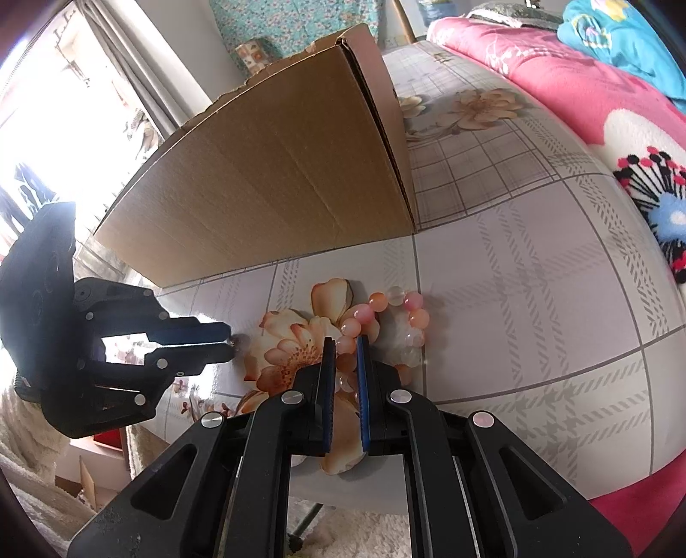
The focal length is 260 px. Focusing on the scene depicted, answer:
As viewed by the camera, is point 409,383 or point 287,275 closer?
point 409,383

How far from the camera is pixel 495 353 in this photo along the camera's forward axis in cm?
9.7

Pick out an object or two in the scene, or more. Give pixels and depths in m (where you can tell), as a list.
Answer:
- tabletop (536, 301): 0.095 m
- bead bracelet (399, 322)

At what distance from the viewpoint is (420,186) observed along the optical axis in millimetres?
172

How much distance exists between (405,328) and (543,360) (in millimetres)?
67

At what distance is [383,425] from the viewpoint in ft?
0.231

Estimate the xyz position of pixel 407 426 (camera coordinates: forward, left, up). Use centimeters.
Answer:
(6.8, -1.7, -4.2)

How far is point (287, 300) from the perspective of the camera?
0.169 m

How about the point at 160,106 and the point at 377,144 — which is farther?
the point at 160,106

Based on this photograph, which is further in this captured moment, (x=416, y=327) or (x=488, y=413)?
(x=416, y=327)

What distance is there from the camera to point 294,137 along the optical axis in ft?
0.326

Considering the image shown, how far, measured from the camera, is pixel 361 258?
6.35 inches

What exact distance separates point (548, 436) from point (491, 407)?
0.095ft

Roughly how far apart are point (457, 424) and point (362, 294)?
9.1 centimetres

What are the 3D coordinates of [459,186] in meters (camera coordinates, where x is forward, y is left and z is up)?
(0.153, -0.071, 0.062)

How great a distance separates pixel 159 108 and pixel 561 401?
215.2 cm

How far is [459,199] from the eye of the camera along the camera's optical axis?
148 mm

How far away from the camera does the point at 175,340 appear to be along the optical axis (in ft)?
0.483
